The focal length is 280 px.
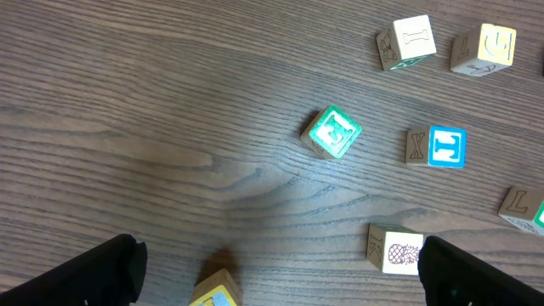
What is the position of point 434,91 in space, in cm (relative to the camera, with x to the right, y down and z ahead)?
(14.5, -5.6, 24.5)

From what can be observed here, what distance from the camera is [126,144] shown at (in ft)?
0.707

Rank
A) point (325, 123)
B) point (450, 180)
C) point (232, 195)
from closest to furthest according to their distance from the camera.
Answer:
point (325, 123), point (232, 195), point (450, 180)

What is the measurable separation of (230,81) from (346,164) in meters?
0.119

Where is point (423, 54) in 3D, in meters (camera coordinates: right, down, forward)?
(0.117, -0.077, 0.212)

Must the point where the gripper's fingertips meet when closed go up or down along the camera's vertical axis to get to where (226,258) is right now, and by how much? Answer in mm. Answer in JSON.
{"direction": "down", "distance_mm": 50}

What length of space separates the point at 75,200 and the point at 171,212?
7.3 centimetres

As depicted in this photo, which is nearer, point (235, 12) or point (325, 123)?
point (325, 123)

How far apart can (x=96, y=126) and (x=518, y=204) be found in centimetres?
35.4

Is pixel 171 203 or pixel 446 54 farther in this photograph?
pixel 446 54

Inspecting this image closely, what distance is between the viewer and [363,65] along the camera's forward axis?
0.785 feet

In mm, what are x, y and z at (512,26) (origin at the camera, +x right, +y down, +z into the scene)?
(225, -120, 256)

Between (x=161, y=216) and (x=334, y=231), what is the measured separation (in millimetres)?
140

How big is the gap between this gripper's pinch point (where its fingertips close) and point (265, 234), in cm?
13.2

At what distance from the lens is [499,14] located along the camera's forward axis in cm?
25.6

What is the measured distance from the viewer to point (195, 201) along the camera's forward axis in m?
0.219

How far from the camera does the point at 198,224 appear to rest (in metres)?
0.218

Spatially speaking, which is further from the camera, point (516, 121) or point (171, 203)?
point (516, 121)

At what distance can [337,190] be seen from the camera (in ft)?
0.759

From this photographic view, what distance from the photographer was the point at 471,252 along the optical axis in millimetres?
242

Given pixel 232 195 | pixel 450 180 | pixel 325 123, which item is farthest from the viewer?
pixel 450 180

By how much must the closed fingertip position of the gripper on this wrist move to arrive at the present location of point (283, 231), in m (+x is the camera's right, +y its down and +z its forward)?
(0.010, 0.029, 0.130)

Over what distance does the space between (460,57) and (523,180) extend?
12.8 cm

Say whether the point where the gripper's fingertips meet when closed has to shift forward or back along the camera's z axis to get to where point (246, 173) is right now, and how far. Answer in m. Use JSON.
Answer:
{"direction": "forward", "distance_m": 0.129}

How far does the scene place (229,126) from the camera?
0.225m

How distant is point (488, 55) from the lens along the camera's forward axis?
0.714 ft

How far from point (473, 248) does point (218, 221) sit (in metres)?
0.223
